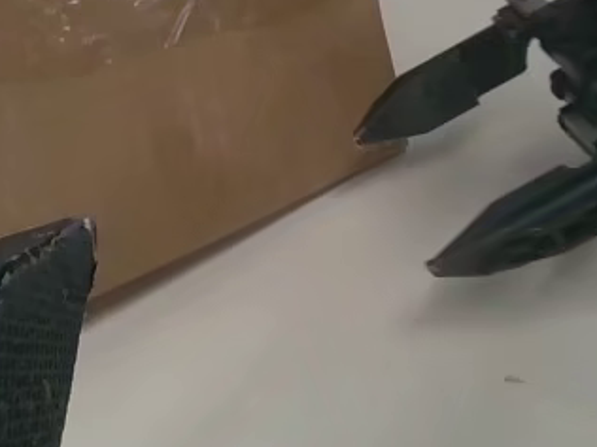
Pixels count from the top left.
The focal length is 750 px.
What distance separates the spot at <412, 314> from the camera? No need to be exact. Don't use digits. twenty-seven centimetres
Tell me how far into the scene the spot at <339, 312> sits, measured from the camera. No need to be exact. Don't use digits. twenty-seven centimetres
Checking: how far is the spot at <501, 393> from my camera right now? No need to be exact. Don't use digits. twenty-four centimetres
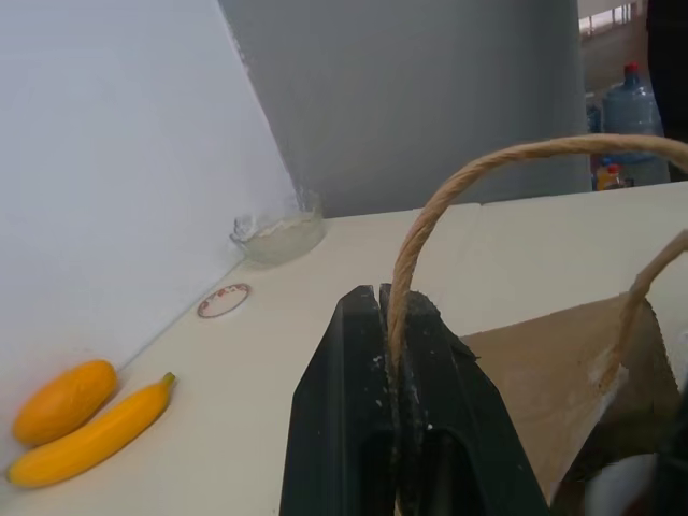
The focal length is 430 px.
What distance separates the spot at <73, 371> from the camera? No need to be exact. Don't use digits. fifty centimetres
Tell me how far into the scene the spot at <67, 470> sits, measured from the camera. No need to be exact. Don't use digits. forty-one centimetres
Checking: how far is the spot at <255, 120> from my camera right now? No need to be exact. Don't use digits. seventy-nine centimetres
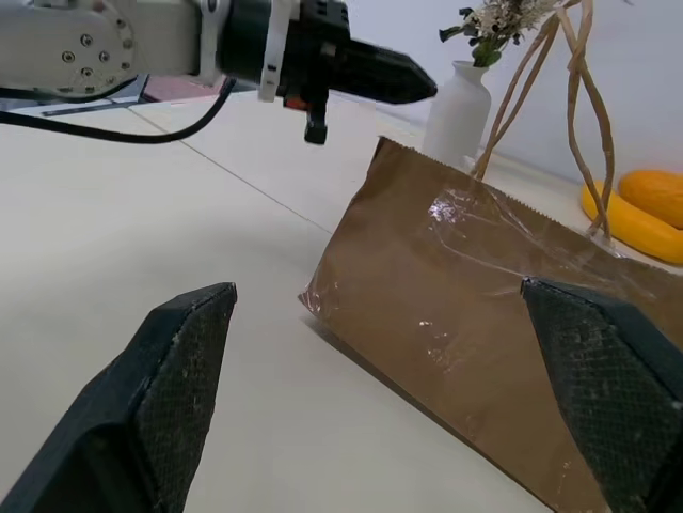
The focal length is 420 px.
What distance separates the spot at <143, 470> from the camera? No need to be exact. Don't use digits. six centimetres
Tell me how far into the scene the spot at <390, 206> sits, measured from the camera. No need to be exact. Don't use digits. twenty-seven centimetres
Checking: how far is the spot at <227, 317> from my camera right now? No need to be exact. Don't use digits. ten centimetres
